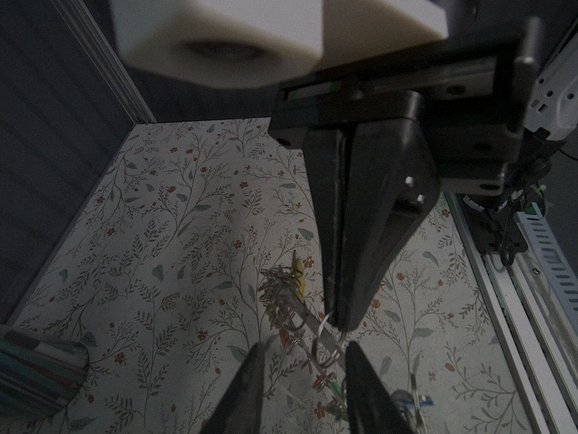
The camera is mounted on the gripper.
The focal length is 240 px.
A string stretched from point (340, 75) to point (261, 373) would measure four inches.
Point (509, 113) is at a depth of three inches.
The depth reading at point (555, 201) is fifteen inches.
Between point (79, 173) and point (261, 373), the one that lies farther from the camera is point (79, 173).
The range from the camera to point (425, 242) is fifteen inches.
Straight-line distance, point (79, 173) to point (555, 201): thirty-six inches.
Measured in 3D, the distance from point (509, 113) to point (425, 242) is fourteen inches.
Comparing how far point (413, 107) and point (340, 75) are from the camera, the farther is point (340, 75).
